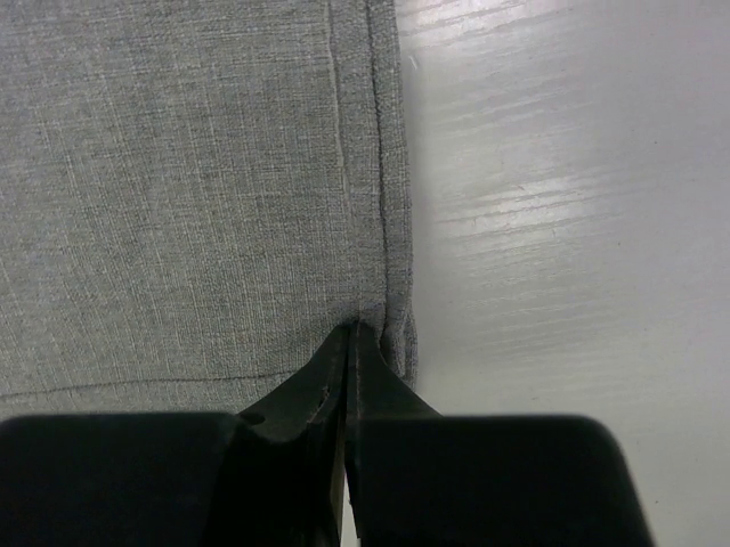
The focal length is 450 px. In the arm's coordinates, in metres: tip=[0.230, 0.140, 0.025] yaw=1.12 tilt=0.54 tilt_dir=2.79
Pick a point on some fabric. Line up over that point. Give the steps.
Fabric: pixel (203, 182)
Spot straight below the gripper: (351, 334)
Error right in the picture ≈ -0.042 m
Error up in the picture ≈ 0.051 m
Picture right, in the arm's axes = (cos(yaw), sin(yaw)) = (cos(1.12), sin(1.12)) = (0.436, 0.900)
Picture up, in the arm's axes = (-sin(yaw), cos(yaw)) = (-0.900, 0.436)
Move = error right * picture right + error up * picture up = -0.042 * (0.436, 0.900) + 0.051 * (-0.900, 0.436) = (-0.064, -0.016) m
New position = tip + move = (0.230, 0.140) + (-0.064, -0.016) = (0.166, 0.124) m
Length of the move = sqrt((-0.064)^2 + (-0.016)^2) = 0.066 m
Lined up already (within 0.02 m)? 0.066 >= 0.02, so no
